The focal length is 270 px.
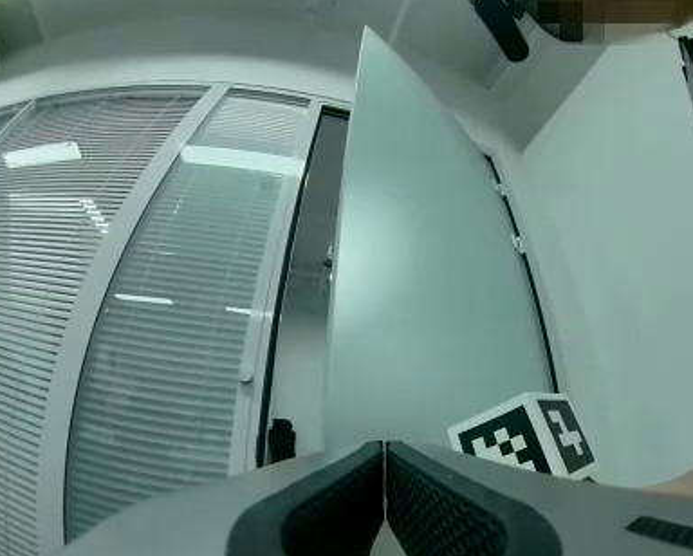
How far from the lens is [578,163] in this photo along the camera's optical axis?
0.925 meters

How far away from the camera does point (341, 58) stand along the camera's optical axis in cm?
146.0

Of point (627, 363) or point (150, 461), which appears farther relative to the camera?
point (627, 363)

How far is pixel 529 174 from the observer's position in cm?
124.2

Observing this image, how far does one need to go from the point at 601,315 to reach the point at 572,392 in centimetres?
33.2

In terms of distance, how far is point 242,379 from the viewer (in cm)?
54.5

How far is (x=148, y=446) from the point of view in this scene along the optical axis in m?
0.444

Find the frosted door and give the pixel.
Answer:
[428,305]

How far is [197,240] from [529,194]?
139.3 centimetres

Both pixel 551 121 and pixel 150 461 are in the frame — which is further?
pixel 551 121

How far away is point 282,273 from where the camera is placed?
686 millimetres

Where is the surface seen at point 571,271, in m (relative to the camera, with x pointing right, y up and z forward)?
(0.927, 0.049, 0.915)

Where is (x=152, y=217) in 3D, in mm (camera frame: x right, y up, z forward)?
(-552, 180, 706)

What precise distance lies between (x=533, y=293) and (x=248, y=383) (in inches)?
36.88

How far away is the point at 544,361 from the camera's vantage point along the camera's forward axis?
70.6 cm

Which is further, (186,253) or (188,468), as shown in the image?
(186,253)

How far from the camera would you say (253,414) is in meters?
0.516

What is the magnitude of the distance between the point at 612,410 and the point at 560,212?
86.9cm
